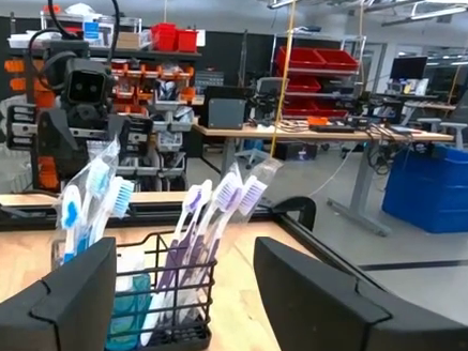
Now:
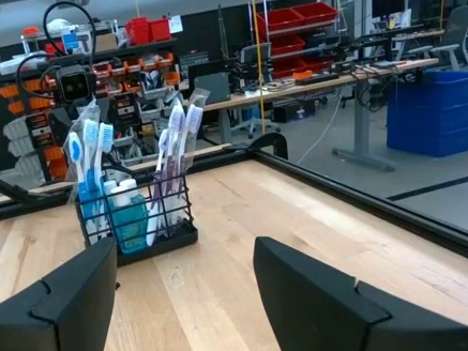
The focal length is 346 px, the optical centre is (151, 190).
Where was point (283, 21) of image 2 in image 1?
[304, 61]
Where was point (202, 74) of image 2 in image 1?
[220, 97]
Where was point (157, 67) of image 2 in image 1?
[175, 79]
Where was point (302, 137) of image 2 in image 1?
[299, 179]
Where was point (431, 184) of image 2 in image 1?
[420, 260]
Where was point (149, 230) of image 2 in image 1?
[147, 327]
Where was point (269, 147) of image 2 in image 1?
[295, 212]
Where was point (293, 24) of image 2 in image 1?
[314, 66]
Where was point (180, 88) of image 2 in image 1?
[192, 104]
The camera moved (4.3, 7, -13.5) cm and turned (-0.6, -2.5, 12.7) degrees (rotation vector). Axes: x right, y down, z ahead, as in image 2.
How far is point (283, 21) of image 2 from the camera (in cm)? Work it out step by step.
Match in image 1: (304, 61)
Lens distortion: small
Corrected for the turn = (304, 61) rotated by (0.6, 2.5, -12.7) degrees = (289, 21)
Shift in x = 289 - 283 = 6 px, too small to triangulate
Estimated depth ≈ 465.8 cm
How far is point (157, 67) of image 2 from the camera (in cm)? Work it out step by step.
Match in image 1: (175, 79)
Lens distortion: small
Corrected for the turn = (175, 79) rotated by (0.6, 2.5, -12.7) degrees = (165, 70)
Shift in x = 165 - 157 = 8 px, too small to triangulate
Estimated depth ≈ 231.2 cm
